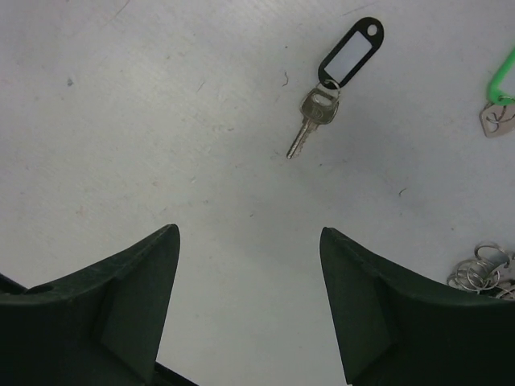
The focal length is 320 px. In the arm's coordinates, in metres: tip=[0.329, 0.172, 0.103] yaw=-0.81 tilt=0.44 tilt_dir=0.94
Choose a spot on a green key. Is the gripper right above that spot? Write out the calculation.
Green key: pixel (501, 88)
Where the gripper would land: (262, 161)
Gap right in the picture ≈ 0.154 m
Gap up in the picture ≈ 0.057 m
Picture right, in the arm's axes = (cos(yaw), sin(yaw)) = (cos(-0.81), sin(-0.81)) = (0.689, -0.724)
Picture up, in the arm's axes = (-sin(yaw), cos(yaw)) = (0.724, 0.689)
Move = gap right · picture right + gap up · picture up = 0.154 · (0.689, -0.724) + 0.057 · (0.724, 0.689) = (0.147, -0.072) m
Target = tip + move = (0.329, 0.172) + (0.147, -0.072) = (0.476, 0.100) m
Distance to move = √(0.147² + (-0.072)²) = 0.164 m
Lined up (within 0.02 m)? 0.164 ≥ 0.02, so no
